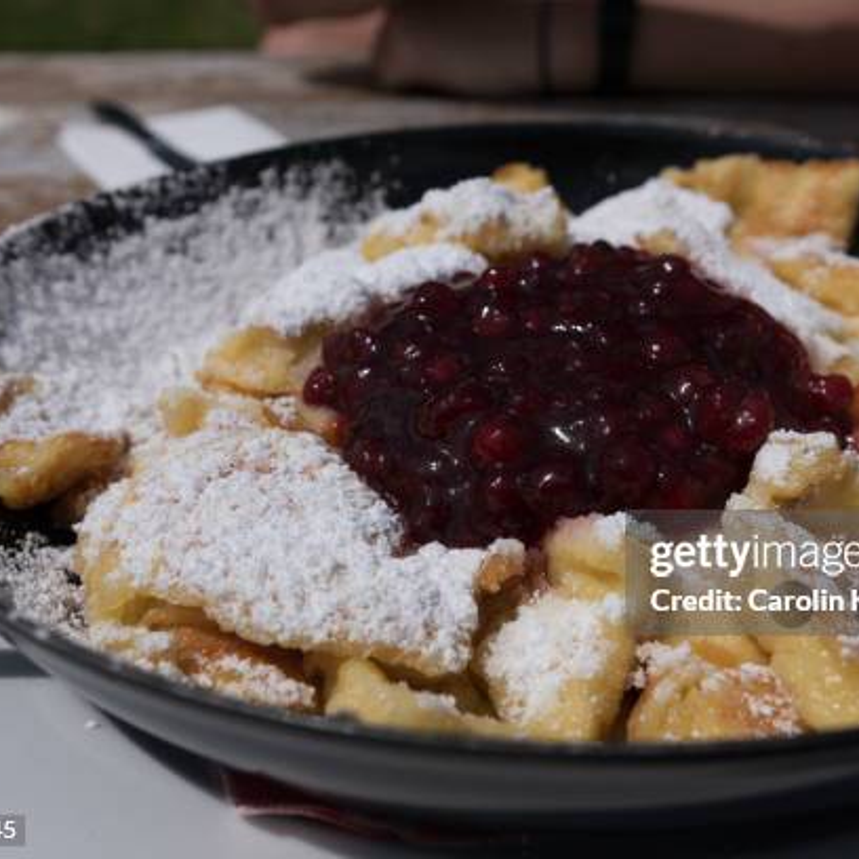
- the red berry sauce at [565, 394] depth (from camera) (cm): 39
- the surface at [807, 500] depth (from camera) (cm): 38
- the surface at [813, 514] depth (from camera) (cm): 38
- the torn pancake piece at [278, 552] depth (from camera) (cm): 36
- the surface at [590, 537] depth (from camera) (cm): 37
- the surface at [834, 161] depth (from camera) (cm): 51
